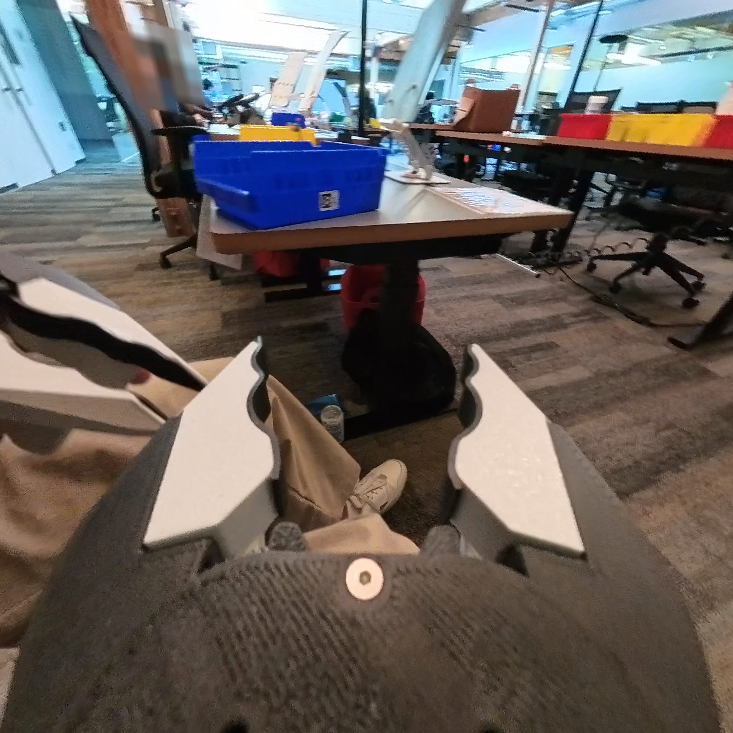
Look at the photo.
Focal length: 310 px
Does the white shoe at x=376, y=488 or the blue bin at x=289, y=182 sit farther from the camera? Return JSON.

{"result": "white shoe"}

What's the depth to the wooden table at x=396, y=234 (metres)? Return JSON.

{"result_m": 0.56}

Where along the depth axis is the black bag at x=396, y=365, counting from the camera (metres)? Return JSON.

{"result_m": 0.87}

